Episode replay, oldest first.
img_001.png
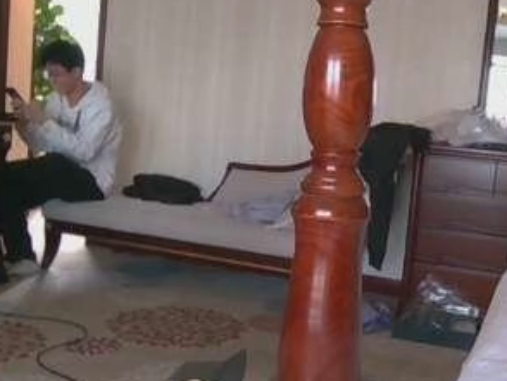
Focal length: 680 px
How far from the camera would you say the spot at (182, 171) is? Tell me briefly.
Approximately 4.38 m.
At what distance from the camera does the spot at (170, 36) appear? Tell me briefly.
It's roughly 4.38 m from the lens.
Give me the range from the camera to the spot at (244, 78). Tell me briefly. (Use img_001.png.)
About 4.18 m.
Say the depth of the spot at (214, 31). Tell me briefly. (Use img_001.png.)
Close to 4.24 m.
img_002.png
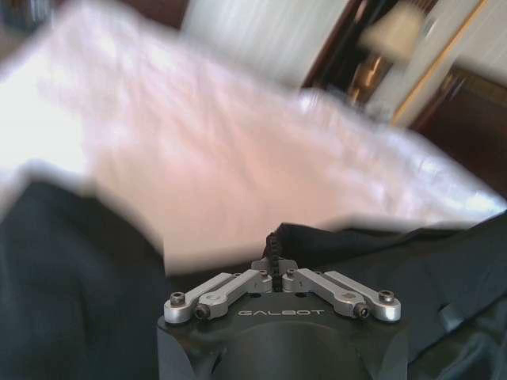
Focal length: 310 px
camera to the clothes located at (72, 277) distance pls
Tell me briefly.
It's about 0.28 m away.
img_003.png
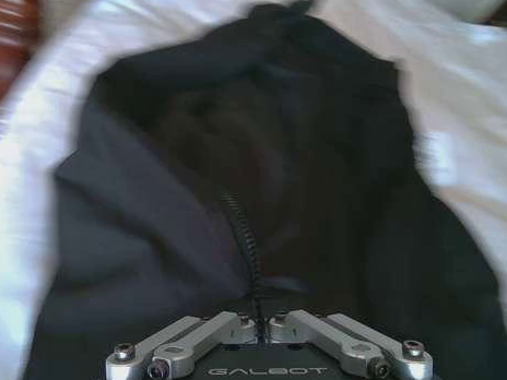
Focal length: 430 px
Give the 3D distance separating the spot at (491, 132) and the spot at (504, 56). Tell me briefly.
My estimate is 0.78 m.
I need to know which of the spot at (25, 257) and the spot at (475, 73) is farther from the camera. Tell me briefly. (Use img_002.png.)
The spot at (475, 73) lies farther out.
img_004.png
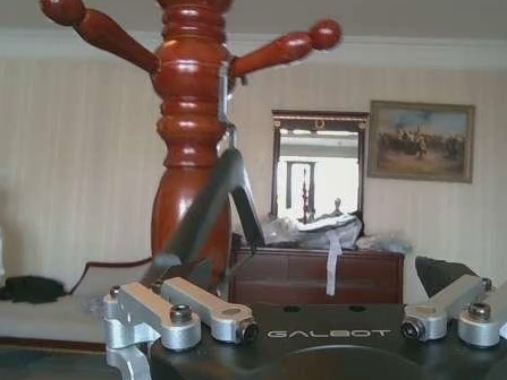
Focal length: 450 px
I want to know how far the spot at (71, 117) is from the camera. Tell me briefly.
3.79 m from the camera.
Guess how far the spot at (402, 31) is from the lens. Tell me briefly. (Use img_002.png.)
Approximately 2.23 m.
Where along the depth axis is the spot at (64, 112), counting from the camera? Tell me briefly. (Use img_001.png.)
I'd say 3.86 m.
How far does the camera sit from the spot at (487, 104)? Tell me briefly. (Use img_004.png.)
That's 3.35 m.
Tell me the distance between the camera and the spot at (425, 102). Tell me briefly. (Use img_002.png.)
Looks like 2.25 m.
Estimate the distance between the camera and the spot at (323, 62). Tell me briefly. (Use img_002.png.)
3.57 m or so.
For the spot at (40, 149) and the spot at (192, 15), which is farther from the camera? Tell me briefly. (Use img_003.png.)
Probably the spot at (192, 15).
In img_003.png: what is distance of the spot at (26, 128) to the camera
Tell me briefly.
Around 0.39 m.
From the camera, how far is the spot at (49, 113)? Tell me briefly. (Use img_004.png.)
I'd say 3.81 m.
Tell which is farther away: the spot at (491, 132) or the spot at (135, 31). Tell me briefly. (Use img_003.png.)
The spot at (491, 132).
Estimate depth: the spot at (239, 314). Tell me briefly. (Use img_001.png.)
Its depth is about 3.24 m.
